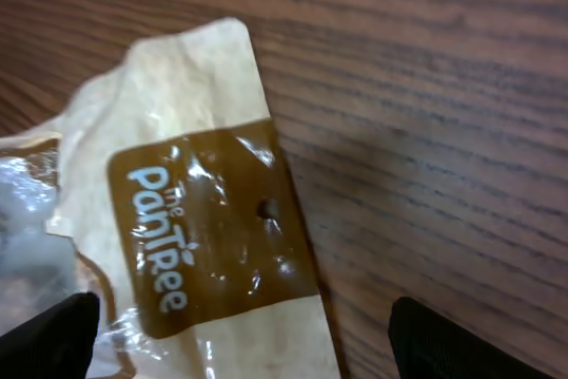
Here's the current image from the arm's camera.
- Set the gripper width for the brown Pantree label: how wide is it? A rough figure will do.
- About 0.07 m
